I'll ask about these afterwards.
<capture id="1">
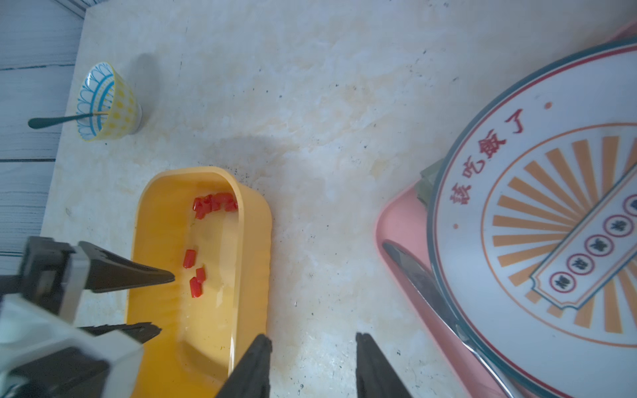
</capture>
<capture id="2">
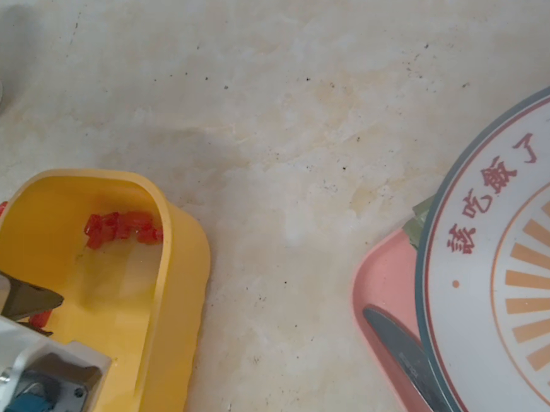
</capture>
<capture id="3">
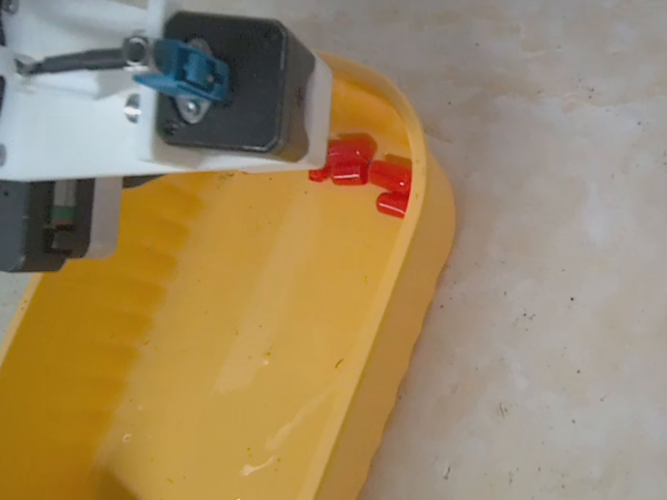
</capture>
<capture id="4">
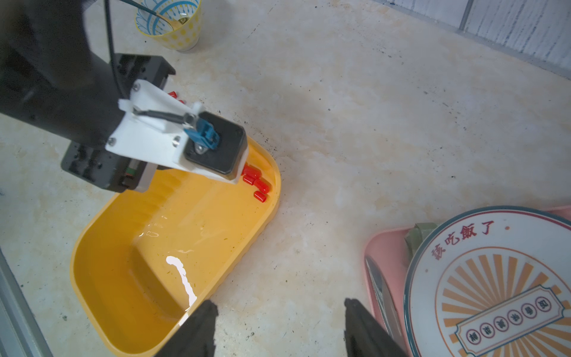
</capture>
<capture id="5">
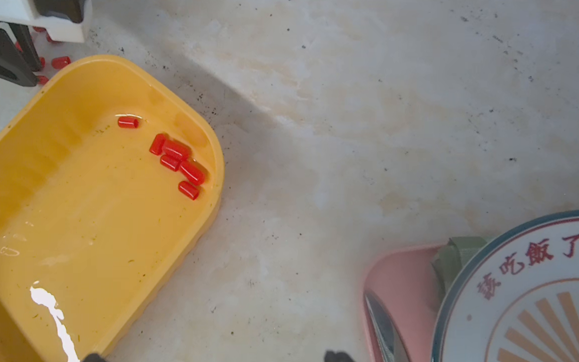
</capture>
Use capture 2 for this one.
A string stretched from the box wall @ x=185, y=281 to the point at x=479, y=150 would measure 18.9 centimetres.
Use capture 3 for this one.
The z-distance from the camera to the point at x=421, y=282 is 26.5 centimetres.
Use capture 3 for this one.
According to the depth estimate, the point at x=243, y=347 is 33.9 centimetres from the camera.
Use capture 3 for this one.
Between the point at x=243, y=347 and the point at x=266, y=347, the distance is 1.3 centimetres.
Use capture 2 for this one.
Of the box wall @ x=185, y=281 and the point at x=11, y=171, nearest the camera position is the box wall @ x=185, y=281.
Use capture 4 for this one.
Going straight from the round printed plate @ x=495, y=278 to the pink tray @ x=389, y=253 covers 9.7 centimetres.
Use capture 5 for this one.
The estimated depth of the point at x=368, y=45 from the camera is 32.0 centimetres.
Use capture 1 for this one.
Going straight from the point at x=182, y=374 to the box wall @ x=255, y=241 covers 20.1 centimetres.
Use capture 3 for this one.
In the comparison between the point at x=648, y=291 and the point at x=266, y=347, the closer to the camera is the point at x=648, y=291.
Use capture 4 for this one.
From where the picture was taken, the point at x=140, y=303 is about 25.5 centimetres away.
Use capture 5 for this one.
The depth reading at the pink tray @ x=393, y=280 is 26.1 centimetres.
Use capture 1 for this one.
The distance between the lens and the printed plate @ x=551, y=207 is 14.9 centimetres.
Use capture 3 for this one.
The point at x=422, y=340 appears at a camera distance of 29.3 centimetres.
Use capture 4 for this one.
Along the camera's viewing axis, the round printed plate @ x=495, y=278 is 20.3 centimetres out.
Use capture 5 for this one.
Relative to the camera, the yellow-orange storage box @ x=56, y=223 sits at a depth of 25.9 centimetres.
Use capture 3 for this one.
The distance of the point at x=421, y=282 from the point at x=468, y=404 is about 5.5 centimetres.
